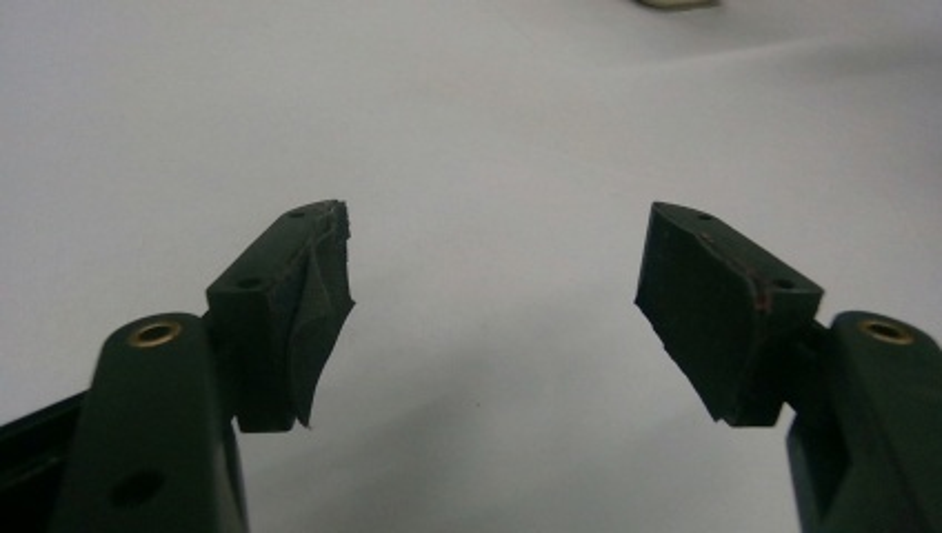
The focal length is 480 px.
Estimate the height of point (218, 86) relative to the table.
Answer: 0.0 in
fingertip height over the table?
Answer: 1.7 in
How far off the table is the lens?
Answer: 4.9 in
